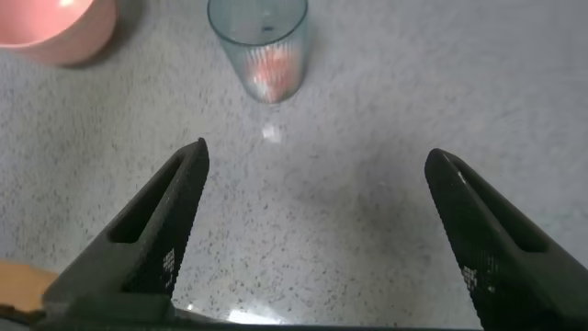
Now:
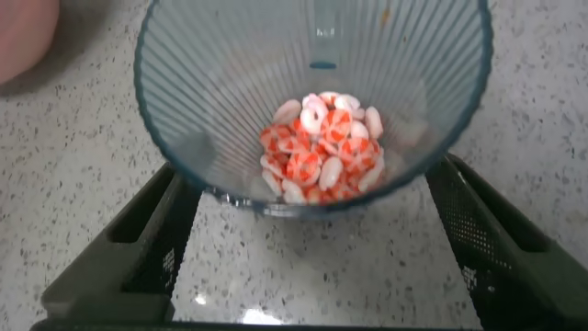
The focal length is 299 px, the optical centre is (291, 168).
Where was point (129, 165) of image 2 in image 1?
[169, 94]
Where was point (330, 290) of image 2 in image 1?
[282, 132]
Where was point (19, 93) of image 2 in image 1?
[93, 66]
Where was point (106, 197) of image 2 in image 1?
[159, 111]
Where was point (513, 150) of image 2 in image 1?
[359, 62]
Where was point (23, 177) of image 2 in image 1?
[106, 109]
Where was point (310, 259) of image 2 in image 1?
[272, 121]
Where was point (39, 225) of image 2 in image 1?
[121, 131]
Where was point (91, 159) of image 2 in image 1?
[146, 94]
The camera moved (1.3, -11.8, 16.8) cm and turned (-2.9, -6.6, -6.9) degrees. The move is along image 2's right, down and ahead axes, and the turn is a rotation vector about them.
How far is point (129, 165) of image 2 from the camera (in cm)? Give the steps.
Same point in image 1: (169, 94)
Lens distortion: small
Corrected for the turn = (169, 94) rotated by (2.9, 6.6, 6.9) degrees = (216, 69)
Shift in y = 69 - 165 = -96 px
Pixels from centre = 69 - 168 = -99 px
Depth = (focal length * move down - pixels from centre * move ahead) / shift = (299 * (-11.8) - (-99) * 16.8) / (-96) = (-3528.2 - (-1663.2)) / (-96) = -1865 / (-96) = 19.4 cm
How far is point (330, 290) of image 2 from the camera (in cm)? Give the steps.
Same point in image 1: (282, 132)
Lens distortion: small
Corrected for the turn = (282, 132) rotated by (2.9, 6.6, 6.9) degrees = (322, 118)
Shift in y = 118 - 290 = -172 px
Pixels from centre = 118 - 168 = -50 px
Depth = (focal length * move down - pixels from centre * move ahead) / shift = (299 * (-11.8) - (-50) * 16.8) / (-172) = (-3528.2 - (-840)) / (-172) = -2688.2 / (-172) = 15.6 cm
